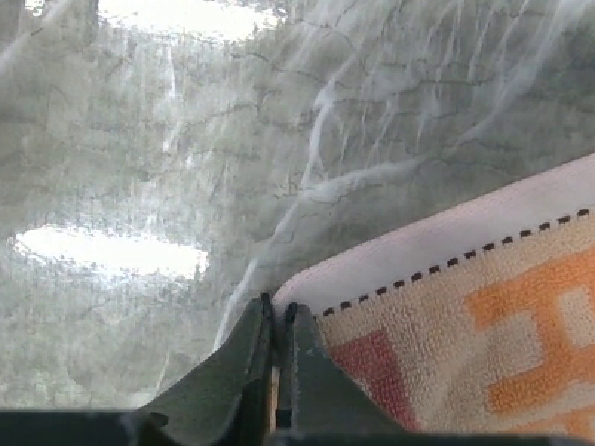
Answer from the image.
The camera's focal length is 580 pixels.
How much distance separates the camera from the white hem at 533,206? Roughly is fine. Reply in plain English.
Roughly 14 centimetres.
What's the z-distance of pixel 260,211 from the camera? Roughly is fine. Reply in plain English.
Pixel 260,211 sits about 15 centimetres away.
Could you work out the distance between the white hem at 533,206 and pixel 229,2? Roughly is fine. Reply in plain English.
approx 9 centimetres
